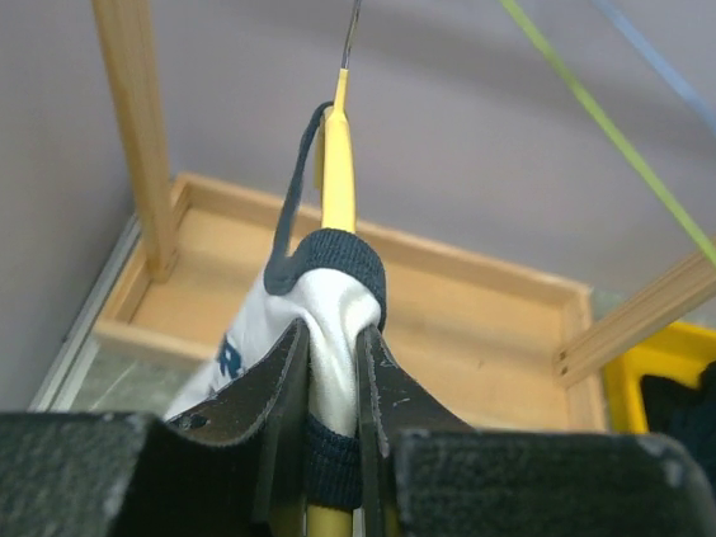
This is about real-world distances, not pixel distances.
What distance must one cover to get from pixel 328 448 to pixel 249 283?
0.521 meters

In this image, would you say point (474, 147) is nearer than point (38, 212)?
No

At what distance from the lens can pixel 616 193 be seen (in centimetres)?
62.1

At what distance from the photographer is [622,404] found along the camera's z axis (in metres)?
0.601

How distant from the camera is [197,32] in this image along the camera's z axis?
53.3 centimetres

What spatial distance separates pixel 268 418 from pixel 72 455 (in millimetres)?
46

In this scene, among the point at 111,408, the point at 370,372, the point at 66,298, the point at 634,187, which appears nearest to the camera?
the point at 370,372

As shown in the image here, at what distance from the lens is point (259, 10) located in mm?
506

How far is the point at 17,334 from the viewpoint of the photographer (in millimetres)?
467

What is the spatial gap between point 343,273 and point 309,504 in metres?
0.061

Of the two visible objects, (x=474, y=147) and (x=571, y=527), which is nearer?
(x=571, y=527)

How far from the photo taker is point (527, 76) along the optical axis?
1.705 ft

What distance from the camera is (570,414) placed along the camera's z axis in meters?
0.610

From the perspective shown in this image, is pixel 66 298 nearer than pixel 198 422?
No

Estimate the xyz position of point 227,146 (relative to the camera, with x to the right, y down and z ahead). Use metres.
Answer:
(-0.171, -0.160, 0.653)

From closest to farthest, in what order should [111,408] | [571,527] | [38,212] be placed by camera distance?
[571,527] < [38,212] < [111,408]

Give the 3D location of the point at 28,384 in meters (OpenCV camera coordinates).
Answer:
(-0.343, 0.120, 0.511)

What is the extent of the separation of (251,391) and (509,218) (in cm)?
64.1

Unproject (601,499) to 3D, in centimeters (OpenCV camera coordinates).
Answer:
(1.5, 1.4, 3.0)

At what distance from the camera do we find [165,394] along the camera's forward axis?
0.526 m

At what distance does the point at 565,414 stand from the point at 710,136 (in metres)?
0.359

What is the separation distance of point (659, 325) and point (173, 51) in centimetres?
59.5

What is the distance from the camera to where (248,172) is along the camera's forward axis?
68.5cm
